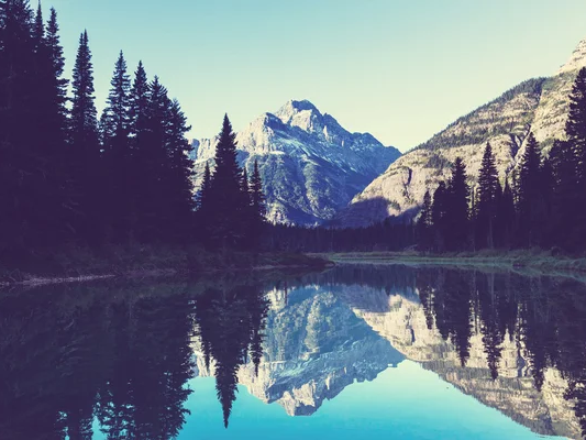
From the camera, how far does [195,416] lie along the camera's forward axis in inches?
393

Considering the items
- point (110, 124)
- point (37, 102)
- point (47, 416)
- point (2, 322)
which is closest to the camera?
point (47, 416)

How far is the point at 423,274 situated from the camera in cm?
6063

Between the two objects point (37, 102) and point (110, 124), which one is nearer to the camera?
point (37, 102)

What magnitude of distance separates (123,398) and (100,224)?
46560mm

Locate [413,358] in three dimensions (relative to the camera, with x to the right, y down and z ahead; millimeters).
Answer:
(3807, 4344, 15729)

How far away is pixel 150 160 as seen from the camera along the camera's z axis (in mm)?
63180

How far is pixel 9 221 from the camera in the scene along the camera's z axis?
3862cm

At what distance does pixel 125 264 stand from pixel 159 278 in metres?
5.38

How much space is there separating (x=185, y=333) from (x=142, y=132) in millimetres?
51154

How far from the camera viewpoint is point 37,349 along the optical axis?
1577cm

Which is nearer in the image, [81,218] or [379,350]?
[379,350]

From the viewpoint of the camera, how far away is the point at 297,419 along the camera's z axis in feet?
34.0

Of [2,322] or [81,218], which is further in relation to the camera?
[81,218]

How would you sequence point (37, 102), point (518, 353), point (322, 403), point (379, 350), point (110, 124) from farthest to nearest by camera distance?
point (110, 124) > point (37, 102) > point (379, 350) > point (518, 353) > point (322, 403)

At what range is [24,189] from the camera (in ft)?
133

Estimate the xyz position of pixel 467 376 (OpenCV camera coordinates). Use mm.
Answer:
(4462, 3999, 12738)

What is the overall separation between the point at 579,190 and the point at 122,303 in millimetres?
54963

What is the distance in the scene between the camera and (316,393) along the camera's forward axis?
12.1 meters

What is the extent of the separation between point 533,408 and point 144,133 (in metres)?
61.6

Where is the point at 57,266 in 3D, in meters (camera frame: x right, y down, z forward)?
(-20.23, 4.02, 43.26)

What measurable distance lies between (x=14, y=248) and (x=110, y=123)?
102ft

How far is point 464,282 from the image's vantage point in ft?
143
